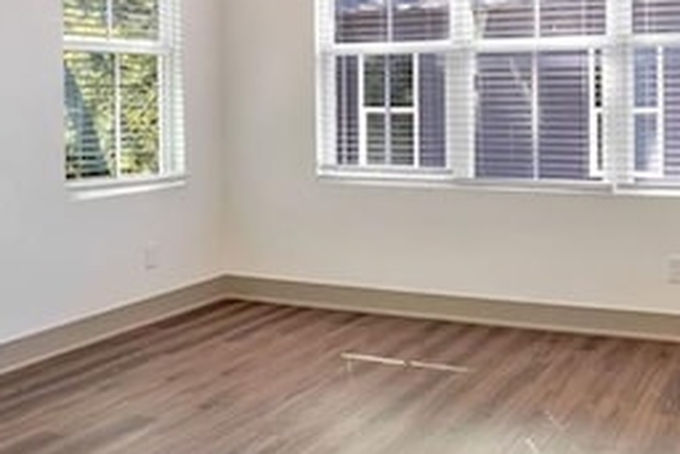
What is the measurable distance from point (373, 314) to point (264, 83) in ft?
5.15

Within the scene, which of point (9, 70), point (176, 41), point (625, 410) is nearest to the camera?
point (625, 410)

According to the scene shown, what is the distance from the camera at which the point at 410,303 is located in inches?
200

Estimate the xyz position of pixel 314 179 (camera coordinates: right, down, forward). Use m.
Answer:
(-0.14, -0.30, 5.30)

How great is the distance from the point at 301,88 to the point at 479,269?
1547 mm

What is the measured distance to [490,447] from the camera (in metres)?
3.17

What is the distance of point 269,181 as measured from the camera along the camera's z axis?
215 inches

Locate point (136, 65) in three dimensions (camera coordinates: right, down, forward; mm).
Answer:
(-1131, -934, 5004)

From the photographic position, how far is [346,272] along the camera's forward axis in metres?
5.28

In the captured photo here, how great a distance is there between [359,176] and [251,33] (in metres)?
1.16

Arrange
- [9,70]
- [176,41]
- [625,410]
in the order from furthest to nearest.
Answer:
[176,41], [9,70], [625,410]

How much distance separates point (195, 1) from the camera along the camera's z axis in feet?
17.3

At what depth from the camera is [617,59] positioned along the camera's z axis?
14.0ft

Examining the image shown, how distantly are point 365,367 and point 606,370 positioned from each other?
1.12 meters

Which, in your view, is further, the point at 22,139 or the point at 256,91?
the point at 256,91

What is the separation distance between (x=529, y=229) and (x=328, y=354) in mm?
1260

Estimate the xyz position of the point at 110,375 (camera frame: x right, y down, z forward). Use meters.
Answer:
(-1.01, 0.65, 4.23)

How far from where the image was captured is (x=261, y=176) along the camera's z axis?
5.49 m

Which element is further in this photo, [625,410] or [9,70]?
[9,70]

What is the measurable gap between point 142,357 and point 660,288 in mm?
2610

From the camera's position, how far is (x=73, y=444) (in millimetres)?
3437

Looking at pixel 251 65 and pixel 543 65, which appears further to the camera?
pixel 251 65

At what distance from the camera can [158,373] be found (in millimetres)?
4237
